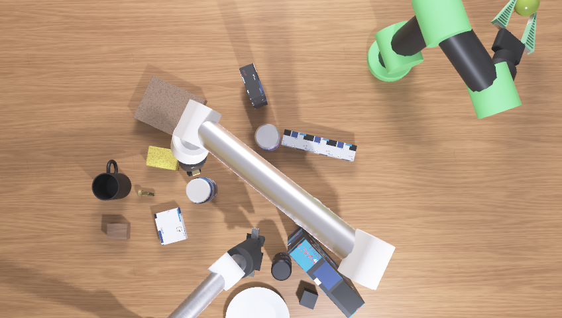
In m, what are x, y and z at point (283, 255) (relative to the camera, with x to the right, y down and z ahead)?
(0.006, 0.260, 1.294)

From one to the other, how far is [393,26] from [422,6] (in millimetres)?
182

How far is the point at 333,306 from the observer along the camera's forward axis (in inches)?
52.85

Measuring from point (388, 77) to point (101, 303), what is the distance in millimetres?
1025

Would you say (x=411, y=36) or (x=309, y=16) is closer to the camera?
(x=411, y=36)

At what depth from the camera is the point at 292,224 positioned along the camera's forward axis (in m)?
1.35

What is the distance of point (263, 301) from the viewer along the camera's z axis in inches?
52.82

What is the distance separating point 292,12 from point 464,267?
873 mm

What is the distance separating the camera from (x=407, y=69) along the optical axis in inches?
52.41

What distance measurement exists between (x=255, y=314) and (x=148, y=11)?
916mm

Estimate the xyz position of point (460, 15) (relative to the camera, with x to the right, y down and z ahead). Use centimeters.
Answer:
(37.6, -30.0, 100.1)

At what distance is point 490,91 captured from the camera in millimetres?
1074

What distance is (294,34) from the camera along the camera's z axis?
137.5 cm

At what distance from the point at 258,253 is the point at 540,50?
38.70 inches

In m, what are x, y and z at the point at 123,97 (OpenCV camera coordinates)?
(-0.452, -0.178, 1.375)

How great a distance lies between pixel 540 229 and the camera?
52.87 inches

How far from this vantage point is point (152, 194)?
1346mm

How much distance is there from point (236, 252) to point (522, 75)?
0.95 metres

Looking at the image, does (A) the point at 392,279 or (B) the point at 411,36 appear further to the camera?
(A) the point at 392,279

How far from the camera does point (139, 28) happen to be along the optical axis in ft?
4.54
